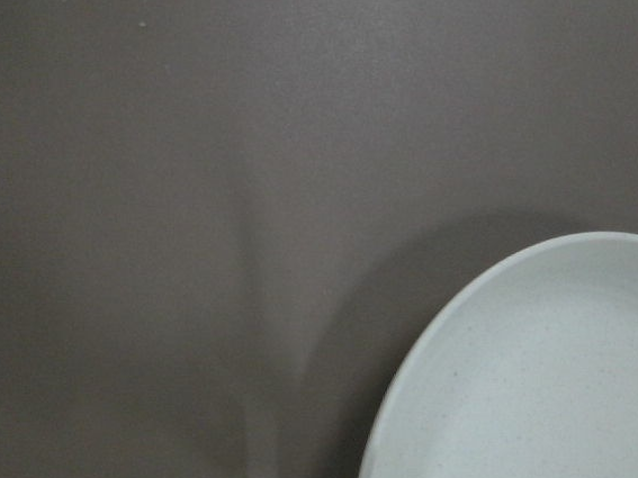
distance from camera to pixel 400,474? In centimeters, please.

16.8

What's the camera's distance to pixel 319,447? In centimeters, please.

18.1

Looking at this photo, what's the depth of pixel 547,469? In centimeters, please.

18.9

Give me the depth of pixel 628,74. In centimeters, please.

23.7

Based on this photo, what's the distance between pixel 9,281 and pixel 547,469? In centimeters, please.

19.5

